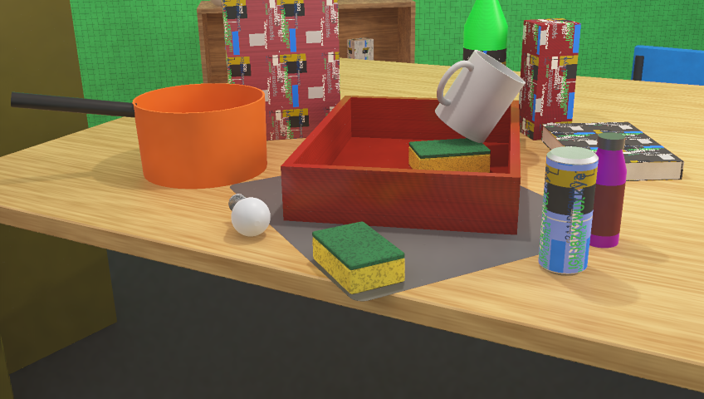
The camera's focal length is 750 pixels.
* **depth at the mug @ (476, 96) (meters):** 1.12
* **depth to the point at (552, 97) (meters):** 1.29
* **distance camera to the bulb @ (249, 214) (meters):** 0.91
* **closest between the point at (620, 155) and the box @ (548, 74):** point at (620, 155)
